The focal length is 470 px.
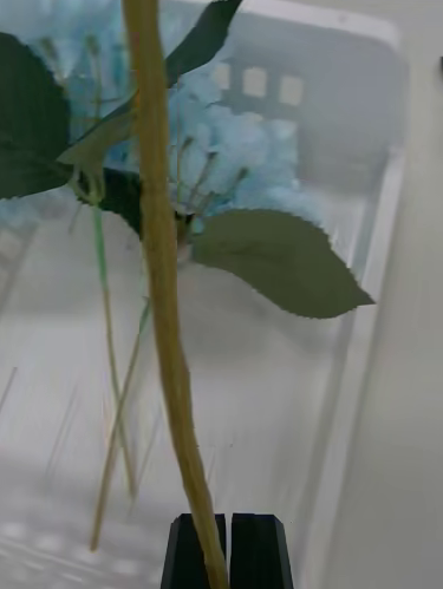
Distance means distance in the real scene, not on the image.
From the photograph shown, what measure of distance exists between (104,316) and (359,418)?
19.2cm

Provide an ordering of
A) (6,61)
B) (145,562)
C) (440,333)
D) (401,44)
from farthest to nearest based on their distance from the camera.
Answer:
(440,333), (145,562), (401,44), (6,61)

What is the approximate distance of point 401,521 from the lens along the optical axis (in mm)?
292

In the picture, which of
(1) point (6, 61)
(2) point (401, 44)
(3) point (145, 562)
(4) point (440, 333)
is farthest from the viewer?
(4) point (440, 333)

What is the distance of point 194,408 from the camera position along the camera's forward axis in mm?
312

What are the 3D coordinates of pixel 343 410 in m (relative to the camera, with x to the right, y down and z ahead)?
(0.077, 0.073, 0.290)

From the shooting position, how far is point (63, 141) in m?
0.25

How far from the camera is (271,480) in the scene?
298 millimetres

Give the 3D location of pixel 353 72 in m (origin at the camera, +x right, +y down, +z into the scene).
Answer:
(0.080, -0.134, 0.277)

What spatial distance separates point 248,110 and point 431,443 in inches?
10.29

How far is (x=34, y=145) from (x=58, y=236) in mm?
117

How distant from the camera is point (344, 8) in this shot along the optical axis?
41.2 cm

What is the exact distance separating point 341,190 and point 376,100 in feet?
0.25

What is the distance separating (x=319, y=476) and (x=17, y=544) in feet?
0.64

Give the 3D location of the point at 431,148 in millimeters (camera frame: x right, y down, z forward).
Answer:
(168, -118, 366)

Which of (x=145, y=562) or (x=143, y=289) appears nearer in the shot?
(x=145, y=562)

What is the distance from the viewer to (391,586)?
0.28m

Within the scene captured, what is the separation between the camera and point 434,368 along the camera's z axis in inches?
12.50

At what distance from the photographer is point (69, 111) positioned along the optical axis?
248 mm

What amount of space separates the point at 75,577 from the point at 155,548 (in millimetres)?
49

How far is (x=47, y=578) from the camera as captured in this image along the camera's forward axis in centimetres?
26.5

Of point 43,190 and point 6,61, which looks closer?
point 6,61
